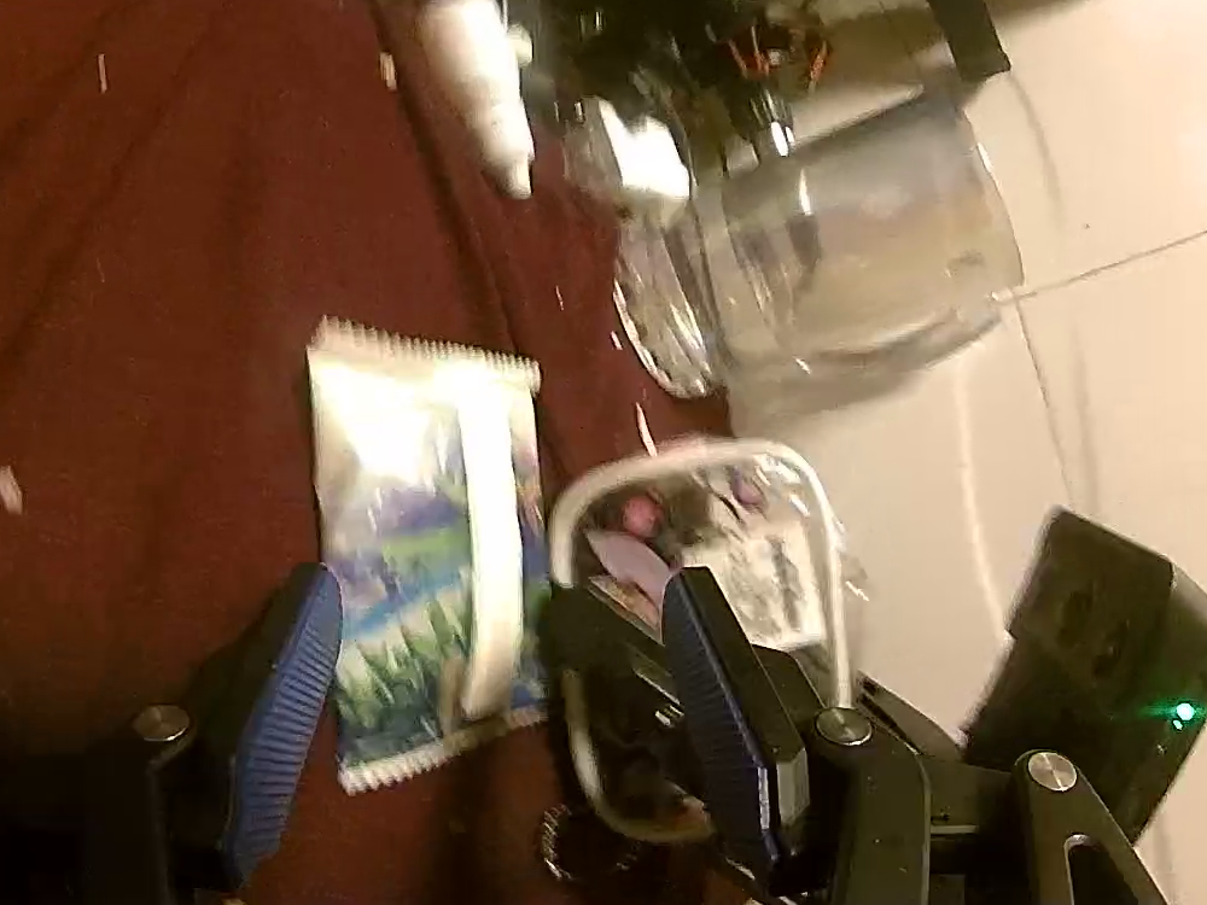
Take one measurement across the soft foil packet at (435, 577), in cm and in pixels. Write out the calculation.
True size ≈ 10.7 cm
Edge pixels: (421, 340), (446, 763)
Size in the image = sqrt((446 - 421)^2 + (763 - 340)^2) = 424 px
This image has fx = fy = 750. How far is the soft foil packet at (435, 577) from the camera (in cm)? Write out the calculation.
Distance = focal length * true size / size in the image = 750 * 10.7 / 424 = 18.9 cm
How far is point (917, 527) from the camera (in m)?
0.322
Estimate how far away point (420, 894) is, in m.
0.144
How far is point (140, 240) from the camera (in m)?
0.139
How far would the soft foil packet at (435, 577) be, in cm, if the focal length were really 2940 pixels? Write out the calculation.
Distance = focal length * true size / size in the image = 2940 * 10.7 / 424 = 74.2 cm
